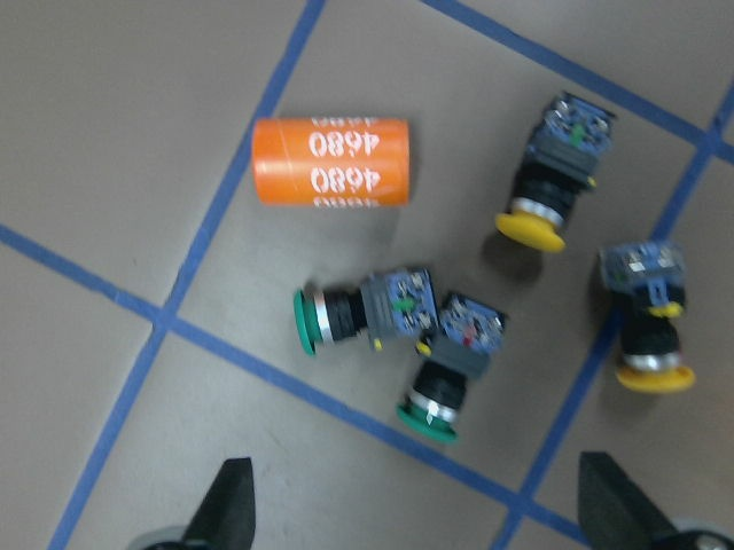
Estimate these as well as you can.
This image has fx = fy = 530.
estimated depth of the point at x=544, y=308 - 31.9 centimeters
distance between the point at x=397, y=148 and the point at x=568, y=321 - 14.8 centimeters
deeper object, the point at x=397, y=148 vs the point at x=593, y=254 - the point at x=593, y=254
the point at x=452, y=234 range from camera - 31.7 centimeters
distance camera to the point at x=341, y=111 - 31.4 centimeters
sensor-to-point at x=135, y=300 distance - 32.2 centimeters
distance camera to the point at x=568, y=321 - 32.0 centimeters
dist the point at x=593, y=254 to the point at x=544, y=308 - 4.3 centimeters
